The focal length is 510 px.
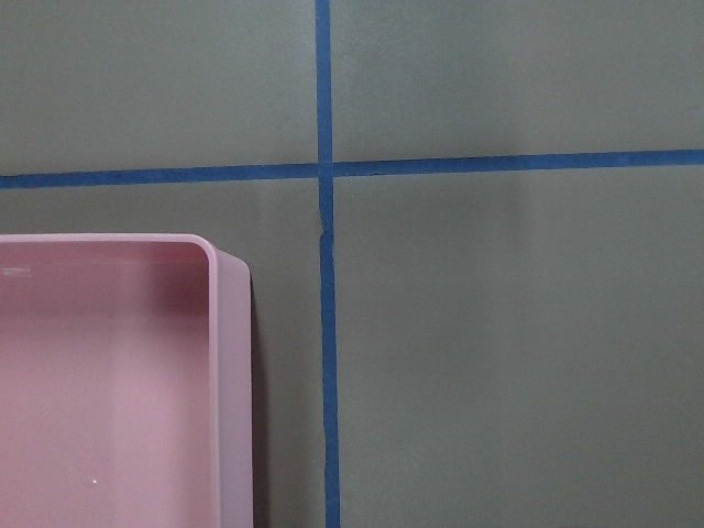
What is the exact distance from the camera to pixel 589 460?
34.7 cm

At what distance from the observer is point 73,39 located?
1.209 feet

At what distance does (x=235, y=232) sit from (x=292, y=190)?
0.163 feet

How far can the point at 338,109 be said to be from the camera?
1.177ft

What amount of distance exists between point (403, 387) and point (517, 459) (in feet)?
0.301

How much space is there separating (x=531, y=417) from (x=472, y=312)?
8.2 cm

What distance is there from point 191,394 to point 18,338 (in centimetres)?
13.2

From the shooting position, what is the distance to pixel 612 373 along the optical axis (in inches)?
13.67

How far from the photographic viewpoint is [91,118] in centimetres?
36.7

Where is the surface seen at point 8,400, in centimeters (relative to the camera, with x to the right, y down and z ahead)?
(-24.6, 9.9, 36.1)

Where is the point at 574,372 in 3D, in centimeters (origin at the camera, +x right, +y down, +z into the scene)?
(15.2, 7.5, 34.8)

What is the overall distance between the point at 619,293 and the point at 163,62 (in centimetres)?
35.9

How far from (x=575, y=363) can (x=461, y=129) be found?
18.0 cm

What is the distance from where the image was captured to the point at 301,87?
36.0cm

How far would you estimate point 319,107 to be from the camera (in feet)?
1.179

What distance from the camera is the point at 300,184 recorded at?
35.9 centimetres

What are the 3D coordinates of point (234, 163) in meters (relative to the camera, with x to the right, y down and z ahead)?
(-0.084, -0.070, 0.361)

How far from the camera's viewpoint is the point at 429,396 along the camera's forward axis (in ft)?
1.156
